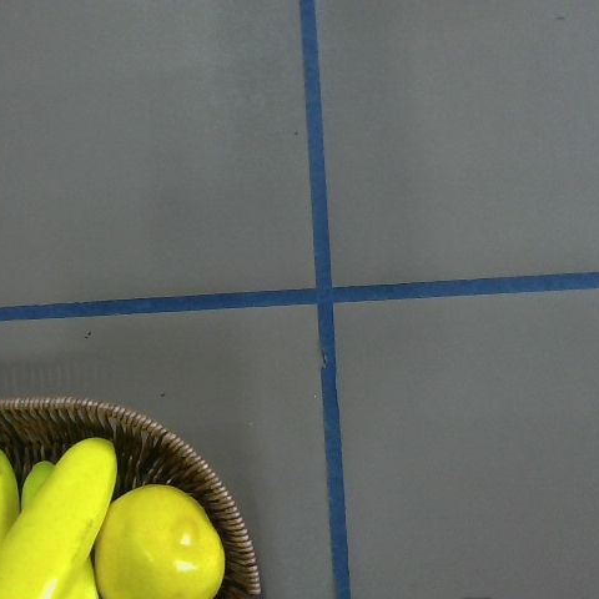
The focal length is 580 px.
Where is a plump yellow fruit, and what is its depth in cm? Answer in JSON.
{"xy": [160, 543], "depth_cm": 30.7}
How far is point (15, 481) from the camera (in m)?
0.353
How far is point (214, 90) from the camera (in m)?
0.388
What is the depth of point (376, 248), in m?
0.371
